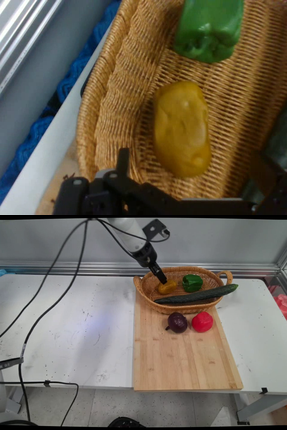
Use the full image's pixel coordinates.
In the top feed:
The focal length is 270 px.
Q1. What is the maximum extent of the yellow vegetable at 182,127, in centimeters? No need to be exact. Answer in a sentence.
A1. At its longest, the yellow vegetable at 182,127 measures roughly 9 cm.

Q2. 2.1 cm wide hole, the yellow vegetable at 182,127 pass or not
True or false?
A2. False

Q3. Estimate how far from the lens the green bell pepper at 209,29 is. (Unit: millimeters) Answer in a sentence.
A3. In this image, the depth of the green bell pepper at 209,29 is roughly 264 mm.

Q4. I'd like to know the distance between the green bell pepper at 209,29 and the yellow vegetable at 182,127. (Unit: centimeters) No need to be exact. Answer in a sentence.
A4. From the green bell pepper at 209,29 to the yellow vegetable at 182,127 it is 10 cm.

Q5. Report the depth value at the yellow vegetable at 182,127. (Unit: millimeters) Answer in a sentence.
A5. The yellow vegetable at 182,127 sits 246 mm from the camera.

